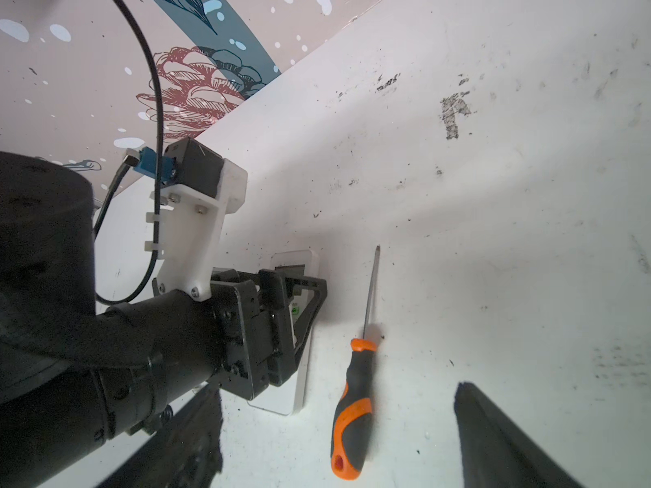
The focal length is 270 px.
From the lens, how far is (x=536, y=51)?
211 mm

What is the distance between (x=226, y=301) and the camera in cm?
16.6

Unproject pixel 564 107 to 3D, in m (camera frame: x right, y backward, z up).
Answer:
(0.172, -0.186, 0.092)

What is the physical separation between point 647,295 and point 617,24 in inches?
7.27

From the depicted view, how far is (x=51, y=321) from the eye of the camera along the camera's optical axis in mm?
93

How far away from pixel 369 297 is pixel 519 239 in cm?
11.3

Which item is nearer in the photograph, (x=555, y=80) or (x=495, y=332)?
(x=495, y=332)

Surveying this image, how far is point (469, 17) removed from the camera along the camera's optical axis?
260 millimetres

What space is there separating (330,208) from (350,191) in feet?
0.085

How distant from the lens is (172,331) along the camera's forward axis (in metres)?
0.156

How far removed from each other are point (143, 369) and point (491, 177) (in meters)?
0.246

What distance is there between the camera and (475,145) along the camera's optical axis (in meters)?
0.214

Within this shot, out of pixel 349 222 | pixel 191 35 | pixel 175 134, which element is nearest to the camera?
pixel 349 222

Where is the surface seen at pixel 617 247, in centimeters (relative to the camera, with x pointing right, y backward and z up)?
(16.8, -14.7, -0.2)

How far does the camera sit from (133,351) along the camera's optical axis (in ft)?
0.451

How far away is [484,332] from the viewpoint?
17.2 centimetres

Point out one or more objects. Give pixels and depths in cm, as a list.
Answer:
- orange-and-black-handled screwdriver [352, 406]: 18.4 cm

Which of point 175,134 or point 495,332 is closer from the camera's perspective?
point 495,332
